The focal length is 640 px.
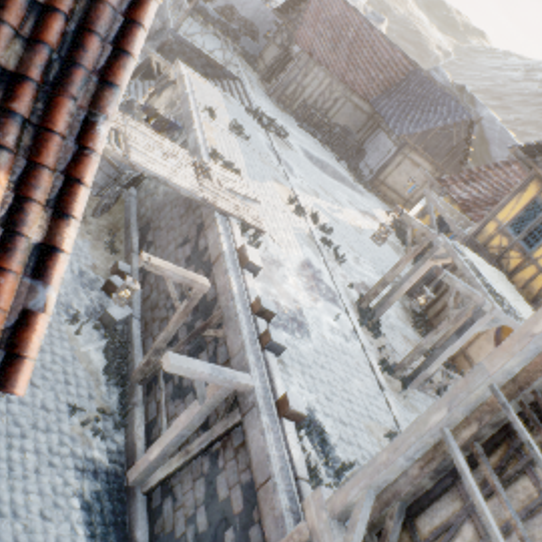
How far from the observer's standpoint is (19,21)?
3263mm

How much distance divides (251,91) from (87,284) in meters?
17.0

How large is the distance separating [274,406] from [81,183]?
8403 millimetres

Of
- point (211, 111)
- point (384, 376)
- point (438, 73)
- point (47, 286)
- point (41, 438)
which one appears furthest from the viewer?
point (438, 73)

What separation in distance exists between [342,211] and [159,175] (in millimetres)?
11374

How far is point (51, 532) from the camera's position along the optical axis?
10.7 meters

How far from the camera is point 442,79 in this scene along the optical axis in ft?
168

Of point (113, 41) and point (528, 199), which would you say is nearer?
point (113, 41)

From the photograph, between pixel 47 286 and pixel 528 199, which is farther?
pixel 528 199

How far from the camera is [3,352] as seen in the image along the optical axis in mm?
3324

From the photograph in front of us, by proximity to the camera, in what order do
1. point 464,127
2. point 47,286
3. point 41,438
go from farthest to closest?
point 464,127 > point 41,438 > point 47,286

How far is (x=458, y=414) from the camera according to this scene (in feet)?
25.1

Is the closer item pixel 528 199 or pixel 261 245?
pixel 261 245

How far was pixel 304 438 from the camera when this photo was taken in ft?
37.4

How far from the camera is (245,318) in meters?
13.2

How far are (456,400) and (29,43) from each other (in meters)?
6.13

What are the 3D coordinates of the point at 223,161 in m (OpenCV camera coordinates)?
(-1.43, -3.44, 19.72)

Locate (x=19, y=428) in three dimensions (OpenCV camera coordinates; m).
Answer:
(-4.51, 2.78, 11.90)

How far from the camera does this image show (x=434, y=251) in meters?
17.4

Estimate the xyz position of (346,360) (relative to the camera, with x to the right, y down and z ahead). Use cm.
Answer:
(176, 201, 1499)

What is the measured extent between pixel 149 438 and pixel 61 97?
1064 centimetres

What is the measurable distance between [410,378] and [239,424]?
6195 millimetres

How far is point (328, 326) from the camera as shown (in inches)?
620
